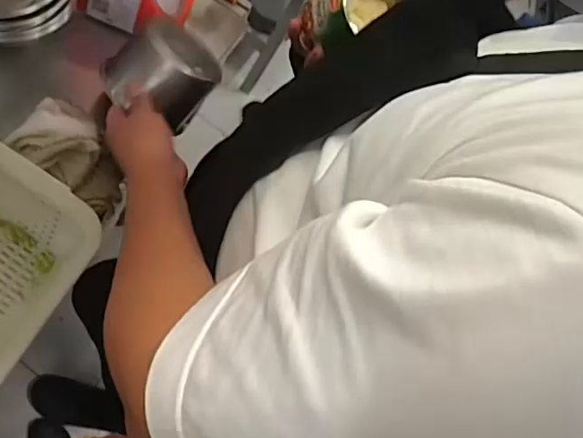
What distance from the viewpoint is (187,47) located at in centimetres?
58.8

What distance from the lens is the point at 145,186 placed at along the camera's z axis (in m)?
0.47

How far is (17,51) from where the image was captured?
631 millimetres

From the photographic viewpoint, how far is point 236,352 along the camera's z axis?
0.742ft

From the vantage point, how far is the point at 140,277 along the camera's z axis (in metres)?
0.40

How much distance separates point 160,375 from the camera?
0.833 ft

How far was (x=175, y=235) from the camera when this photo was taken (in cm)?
43.1

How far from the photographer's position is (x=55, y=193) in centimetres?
49.0

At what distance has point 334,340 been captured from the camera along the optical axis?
0.19 m
